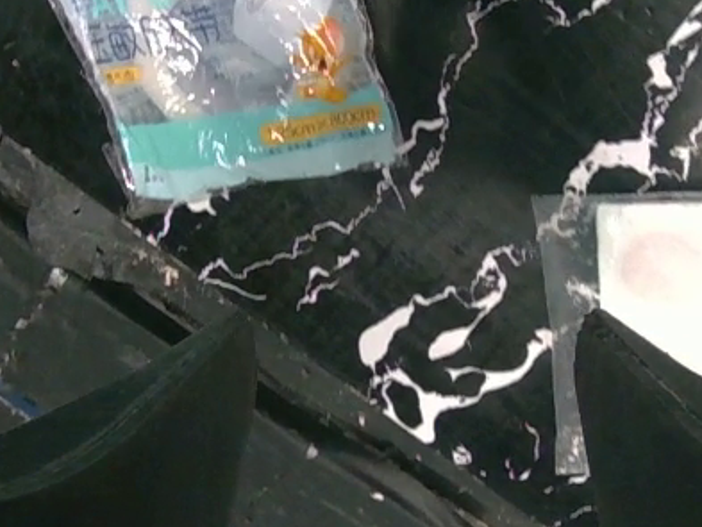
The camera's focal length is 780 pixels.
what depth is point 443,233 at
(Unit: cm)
Somewhere near 20 cm.
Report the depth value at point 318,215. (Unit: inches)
It's about 8 in away.
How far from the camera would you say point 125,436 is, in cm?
9 cm from the camera.
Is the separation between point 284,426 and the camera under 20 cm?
No.
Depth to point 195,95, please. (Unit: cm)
Its depth is about 18 cm.
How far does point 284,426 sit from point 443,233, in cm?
~10 cm
